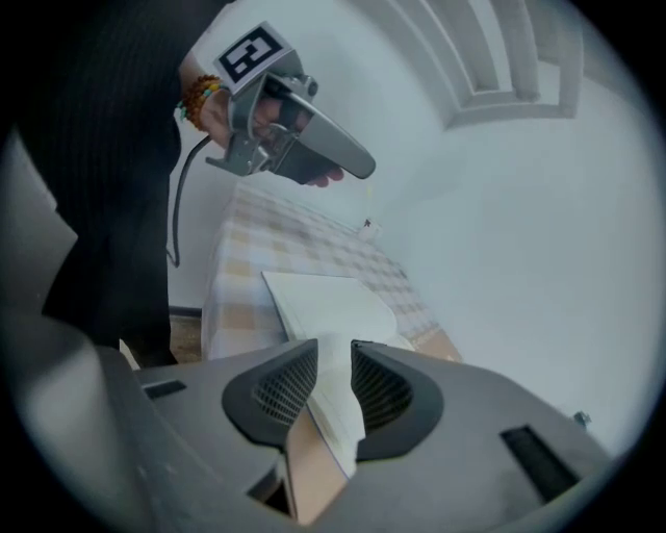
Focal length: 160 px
Operator: Let me know whether pixel (251, 161) is farther from the camera than 0.2 metres.
Robot: no
Operator: How much distance lies between pixel (382, 270) and pixel (379, 137), point to point? Measure in m. A rough figure will do.
Robot: 0.51
Operator: How much distance separates the camera from pixel (379, 137)? Measure in m. A rough figure will do.
Robot: 0.50
